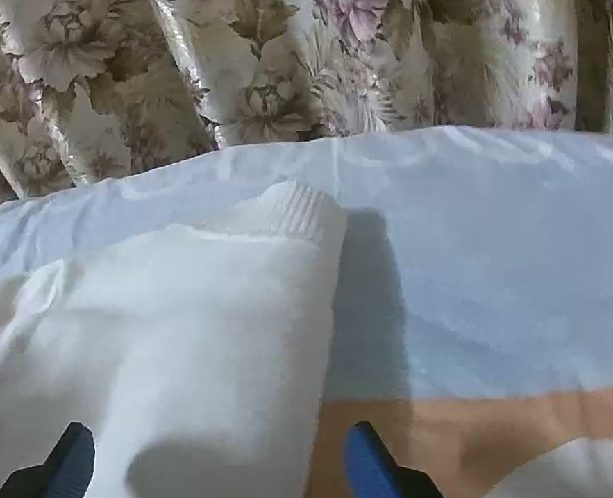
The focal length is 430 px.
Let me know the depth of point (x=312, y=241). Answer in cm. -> 21.0 centimetres.
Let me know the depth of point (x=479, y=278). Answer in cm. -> 21.3 centimetres.
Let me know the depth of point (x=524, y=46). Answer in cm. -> 42.2 centimetres.
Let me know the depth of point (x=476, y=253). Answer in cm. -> 22.6 centimetres.
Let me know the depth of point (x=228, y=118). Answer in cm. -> 56.5 centimetres.
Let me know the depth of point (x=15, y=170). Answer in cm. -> 60.8 centimetres.
